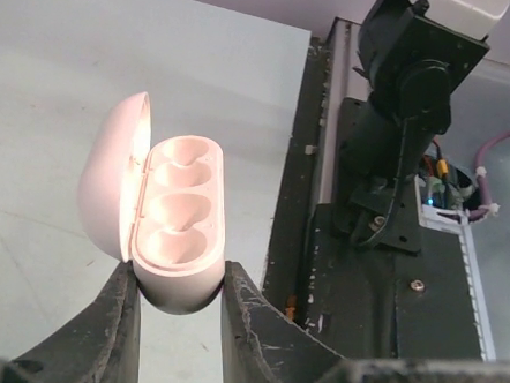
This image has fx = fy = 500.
To centre the white charging case at (149, 194) by extending the frame, which side should I extend, right or left? -> left
If you had to point to where the white charging case at (149, 194) isn't, would you point right or left of centre? -> right
